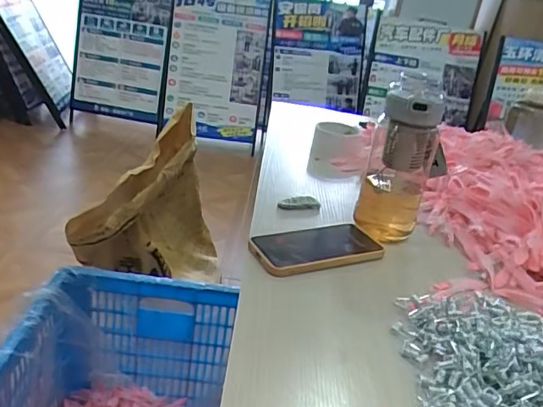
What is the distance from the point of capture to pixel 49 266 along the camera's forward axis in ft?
5.599

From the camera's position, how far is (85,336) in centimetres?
103.0

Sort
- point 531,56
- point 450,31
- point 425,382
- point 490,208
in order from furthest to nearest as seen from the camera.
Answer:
point 450,31 → point 531,56 → point 490,208 → point 425,382

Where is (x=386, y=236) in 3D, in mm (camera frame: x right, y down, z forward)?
(152, 43, 645)

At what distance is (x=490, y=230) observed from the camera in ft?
2.149

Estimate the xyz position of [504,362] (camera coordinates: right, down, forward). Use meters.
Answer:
(0.198, 0.136, 0.416)

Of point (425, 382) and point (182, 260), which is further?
point (182, 260)

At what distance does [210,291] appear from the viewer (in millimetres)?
1053

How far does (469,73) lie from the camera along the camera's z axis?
8.521 feet

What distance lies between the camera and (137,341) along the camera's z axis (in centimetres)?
111.0

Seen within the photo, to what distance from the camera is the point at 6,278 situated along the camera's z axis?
168.1 centimetres

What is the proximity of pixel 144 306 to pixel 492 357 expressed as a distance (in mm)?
810

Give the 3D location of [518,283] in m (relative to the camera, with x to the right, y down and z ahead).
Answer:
(0.292, 0.094, 0.575)

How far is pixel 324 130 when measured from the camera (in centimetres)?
92.9

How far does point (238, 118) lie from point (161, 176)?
1.819 metres

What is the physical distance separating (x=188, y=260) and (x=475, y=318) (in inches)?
45.32

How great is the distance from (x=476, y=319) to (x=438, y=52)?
239.5cm

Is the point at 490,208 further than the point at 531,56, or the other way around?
the point at 531,56

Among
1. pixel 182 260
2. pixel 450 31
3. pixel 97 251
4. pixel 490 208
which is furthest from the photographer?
pixel 450 31

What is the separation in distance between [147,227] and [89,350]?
37.4 cm

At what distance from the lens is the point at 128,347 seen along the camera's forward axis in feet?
3.668

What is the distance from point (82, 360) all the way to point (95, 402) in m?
0.102

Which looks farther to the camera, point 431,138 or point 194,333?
point 194,333
